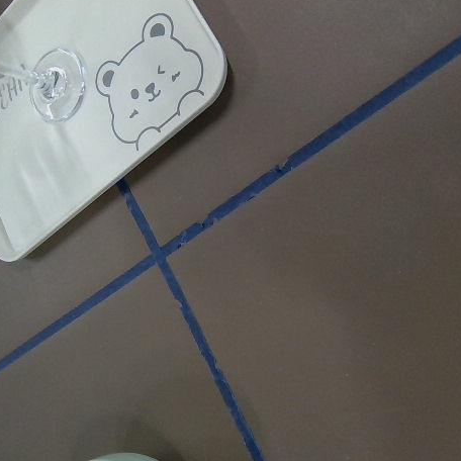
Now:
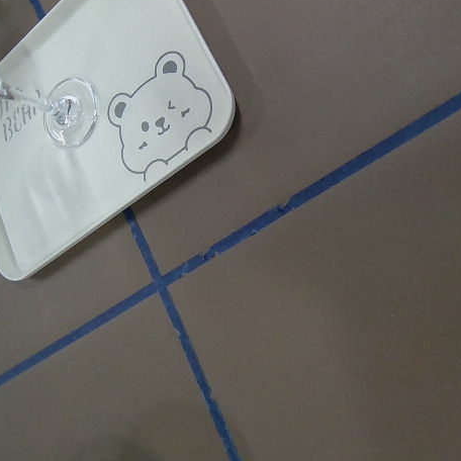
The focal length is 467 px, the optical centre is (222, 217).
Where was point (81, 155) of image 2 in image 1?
[70, 128]
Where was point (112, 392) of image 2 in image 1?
[115, 369]
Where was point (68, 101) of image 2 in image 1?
[54, 73]
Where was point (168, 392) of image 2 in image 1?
[172, 365]
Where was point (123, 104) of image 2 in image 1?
[111, 72]
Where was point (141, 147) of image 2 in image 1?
[131, 115]
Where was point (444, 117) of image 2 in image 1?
[446, 62]
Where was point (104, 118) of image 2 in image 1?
[92, 89]
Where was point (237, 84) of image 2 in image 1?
[228, 42]
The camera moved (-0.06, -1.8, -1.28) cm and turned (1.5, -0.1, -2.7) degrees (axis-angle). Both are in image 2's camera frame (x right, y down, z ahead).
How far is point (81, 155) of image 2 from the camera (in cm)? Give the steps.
In image 1: (70, 128)
Lens distortion: small
With the camera's turn undone = (70, 128) rotated by (-1.5, 0.1, 2.7) degrees = (76, 134)
Shift in y = 134 - 155 = -21 px
Pixels from centre = 134 - 217 = -83 px
Depth = (focal length · move down - pixels from centre · move ahead) / shift = (467 · (-1.8) - (-83) · (-1.28)) / (-21) = (-840.6 - 106.24) / (-21) = -946.84 / (-21) = 45.1 cm
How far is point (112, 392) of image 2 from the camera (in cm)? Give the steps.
In image 1: (115, 369)
Lens distortion: small
With the camera's turn undone = (115, 369) rotated by (-1.5, 0.1, 2.7) degrees = (108, 377)
Shift in y = 377 - 392 = -15 px
Pixels from centre = 377 - 217 = 160 px
Depth = (focal length · move down - pixels from centre · move ahead) / shift = (467 · (-1.8) - 160 · (-1.28)) / (-15) = (-840.6 - (-204.8)) / (-15) = -635.8 / (-15) = 42.4 cm
